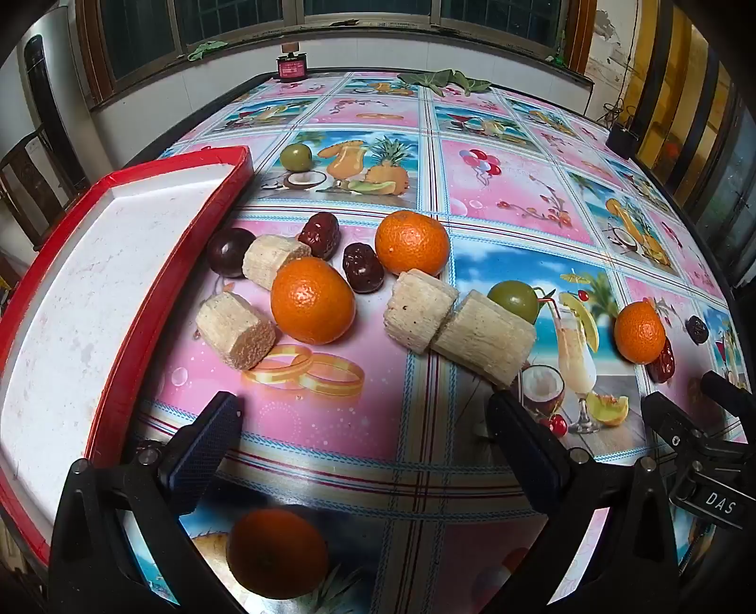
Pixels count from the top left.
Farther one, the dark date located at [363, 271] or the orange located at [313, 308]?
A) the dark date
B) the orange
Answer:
A
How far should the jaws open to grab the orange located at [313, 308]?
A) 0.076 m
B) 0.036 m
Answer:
B
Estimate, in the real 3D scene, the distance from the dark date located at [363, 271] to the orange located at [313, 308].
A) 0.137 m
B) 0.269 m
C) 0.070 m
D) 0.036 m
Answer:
D
